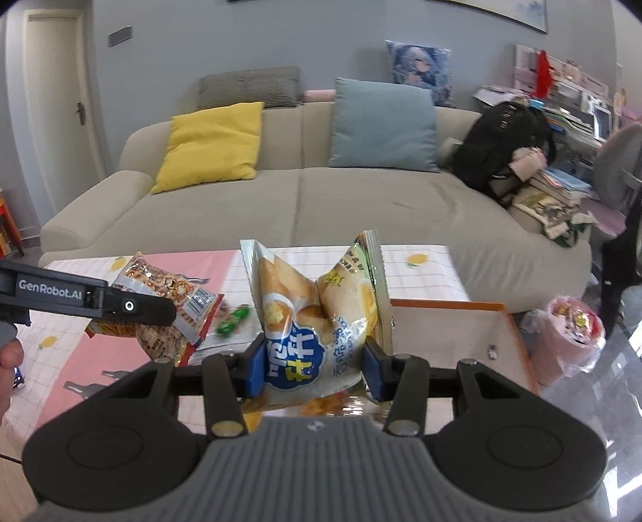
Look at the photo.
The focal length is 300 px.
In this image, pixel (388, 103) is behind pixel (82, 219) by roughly 0.21 meters.
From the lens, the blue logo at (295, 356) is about 0.12 meters away.
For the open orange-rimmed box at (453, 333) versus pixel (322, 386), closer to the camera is pixel (322, 386).
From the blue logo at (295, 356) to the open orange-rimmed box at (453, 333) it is 0.36 meters.
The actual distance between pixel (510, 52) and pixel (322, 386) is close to 1.87 meters.
